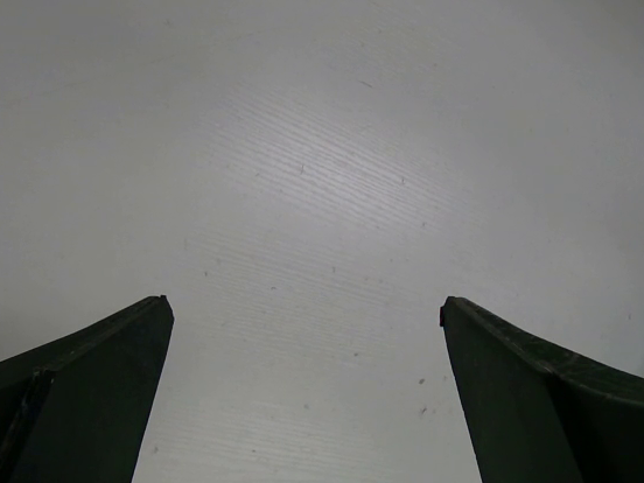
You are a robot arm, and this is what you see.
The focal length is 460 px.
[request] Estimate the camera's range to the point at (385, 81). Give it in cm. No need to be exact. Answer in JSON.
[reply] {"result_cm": 37}
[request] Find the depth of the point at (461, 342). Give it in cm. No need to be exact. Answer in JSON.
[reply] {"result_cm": 13}
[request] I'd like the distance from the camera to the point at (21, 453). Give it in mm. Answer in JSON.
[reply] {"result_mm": 76}
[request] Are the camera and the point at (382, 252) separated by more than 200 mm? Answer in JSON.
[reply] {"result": true}
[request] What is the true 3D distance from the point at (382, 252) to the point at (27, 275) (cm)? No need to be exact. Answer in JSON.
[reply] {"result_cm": 25}
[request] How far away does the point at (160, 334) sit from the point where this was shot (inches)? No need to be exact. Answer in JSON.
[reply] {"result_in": 6}
